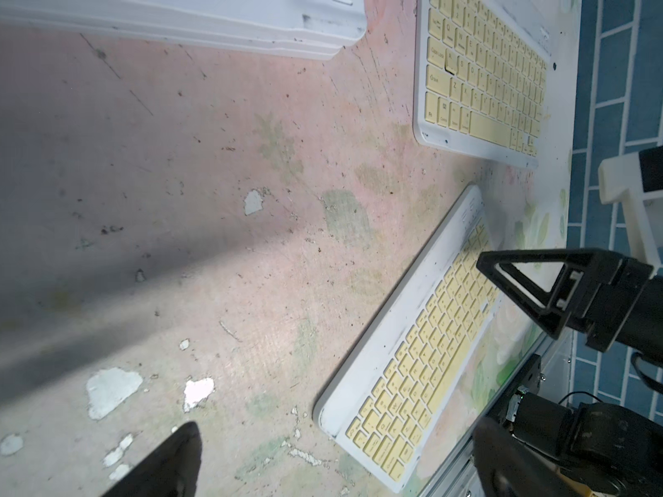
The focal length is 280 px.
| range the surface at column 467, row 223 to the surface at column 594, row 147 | 0.394 m. |
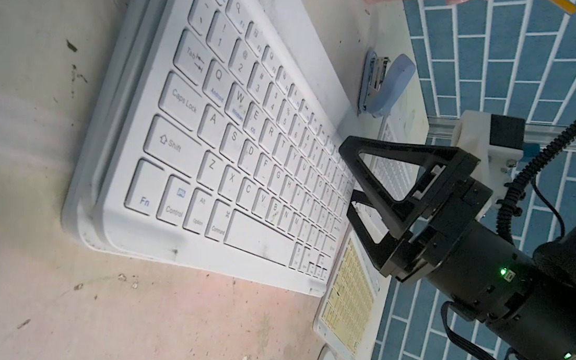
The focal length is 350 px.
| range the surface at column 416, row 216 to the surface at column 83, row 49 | 0.184 m. |
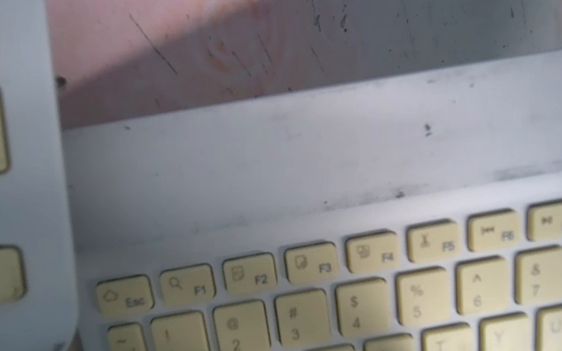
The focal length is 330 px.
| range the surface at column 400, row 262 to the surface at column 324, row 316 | 0.024 m. |
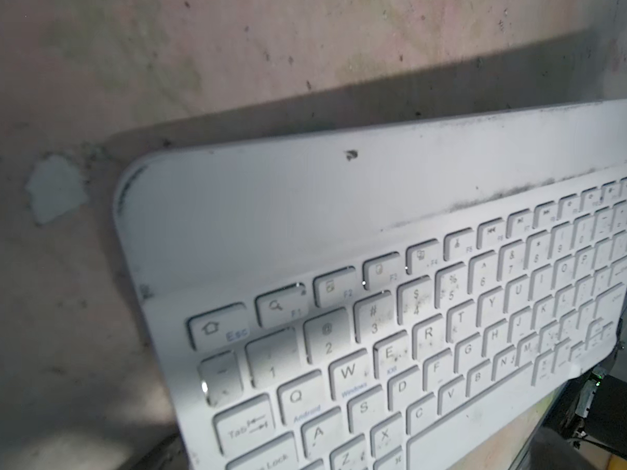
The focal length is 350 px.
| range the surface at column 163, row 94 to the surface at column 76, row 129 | 0.017 m. |
